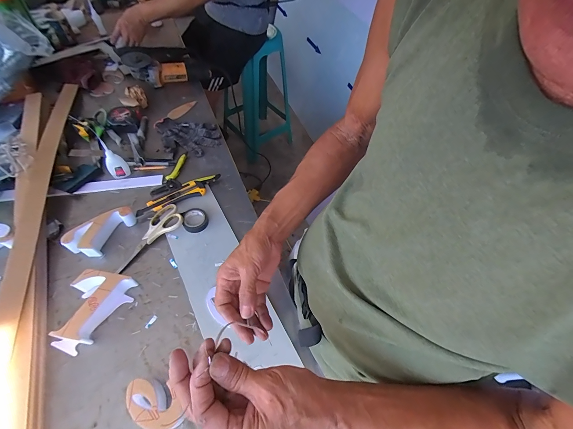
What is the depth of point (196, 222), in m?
0.621
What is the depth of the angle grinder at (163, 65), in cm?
94.1
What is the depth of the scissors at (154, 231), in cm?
60.5
